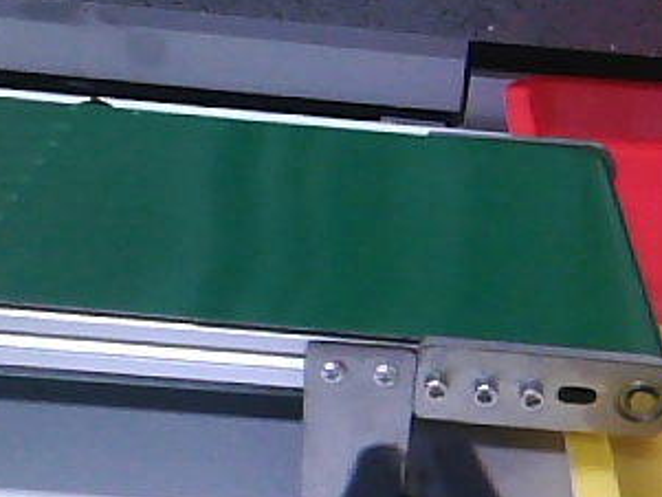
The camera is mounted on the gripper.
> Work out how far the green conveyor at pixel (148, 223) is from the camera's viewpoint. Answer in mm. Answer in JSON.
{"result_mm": 377}
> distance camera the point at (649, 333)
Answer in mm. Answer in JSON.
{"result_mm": 326}
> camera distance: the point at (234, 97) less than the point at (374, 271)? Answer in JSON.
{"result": false}
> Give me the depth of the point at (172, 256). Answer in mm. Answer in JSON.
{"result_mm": 359}
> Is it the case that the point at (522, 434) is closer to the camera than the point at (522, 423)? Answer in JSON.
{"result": false}
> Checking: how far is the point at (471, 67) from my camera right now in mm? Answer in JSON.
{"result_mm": 612}
